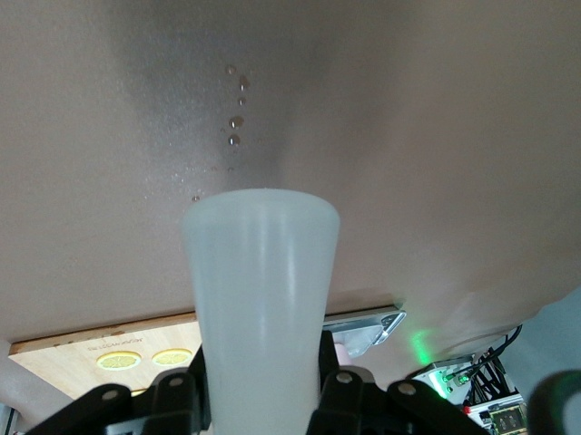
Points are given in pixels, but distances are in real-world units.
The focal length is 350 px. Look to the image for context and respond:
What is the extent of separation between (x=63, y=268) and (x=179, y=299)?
0.467 feet

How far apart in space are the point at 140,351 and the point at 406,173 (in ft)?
1.435

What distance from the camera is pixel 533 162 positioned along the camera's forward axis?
16.10 inches

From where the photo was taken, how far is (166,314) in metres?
0.475

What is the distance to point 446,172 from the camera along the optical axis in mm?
385

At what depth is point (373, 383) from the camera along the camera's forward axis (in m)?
0.120

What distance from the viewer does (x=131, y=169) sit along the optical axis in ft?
0.941

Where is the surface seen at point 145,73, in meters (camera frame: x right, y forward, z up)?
(-0.098, 0.232, 0.097)

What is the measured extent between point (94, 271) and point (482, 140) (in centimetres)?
43.0

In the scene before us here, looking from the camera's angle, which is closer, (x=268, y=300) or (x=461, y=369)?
(x=268, y=300)

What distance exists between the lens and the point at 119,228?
0.334 meters

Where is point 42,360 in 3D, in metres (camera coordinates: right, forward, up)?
(-0.330, 0.458, -0.187)

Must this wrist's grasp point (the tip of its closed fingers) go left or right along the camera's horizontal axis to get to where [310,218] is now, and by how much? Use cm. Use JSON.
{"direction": "right", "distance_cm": 1.8}

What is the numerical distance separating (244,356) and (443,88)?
0.912 ft

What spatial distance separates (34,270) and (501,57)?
18.67 inches

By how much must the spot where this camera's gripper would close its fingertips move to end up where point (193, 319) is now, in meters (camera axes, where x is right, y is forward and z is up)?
(-0.125, 0.316, -0.078)

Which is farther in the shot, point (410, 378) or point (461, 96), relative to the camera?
point (410, 378)

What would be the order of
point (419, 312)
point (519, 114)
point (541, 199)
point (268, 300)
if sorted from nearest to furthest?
point (268, 300), point (519, 114), point (541, 199), point (419, 312)

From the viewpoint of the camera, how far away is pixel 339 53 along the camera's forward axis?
25.3 cm

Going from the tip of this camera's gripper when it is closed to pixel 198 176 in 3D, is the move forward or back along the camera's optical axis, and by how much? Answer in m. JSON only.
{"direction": "forward", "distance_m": 0.145}

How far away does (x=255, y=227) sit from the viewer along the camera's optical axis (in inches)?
4.99

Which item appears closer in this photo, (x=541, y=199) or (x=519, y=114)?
(x=519, y=114)

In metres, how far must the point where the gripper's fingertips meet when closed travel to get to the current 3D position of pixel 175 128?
0.183

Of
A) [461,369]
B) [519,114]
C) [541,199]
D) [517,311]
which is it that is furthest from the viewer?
[461,369]

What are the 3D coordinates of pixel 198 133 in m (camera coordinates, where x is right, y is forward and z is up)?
(-0.074, 0.276, 0.067)

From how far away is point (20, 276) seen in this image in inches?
13.87

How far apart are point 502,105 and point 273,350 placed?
12.92 inches
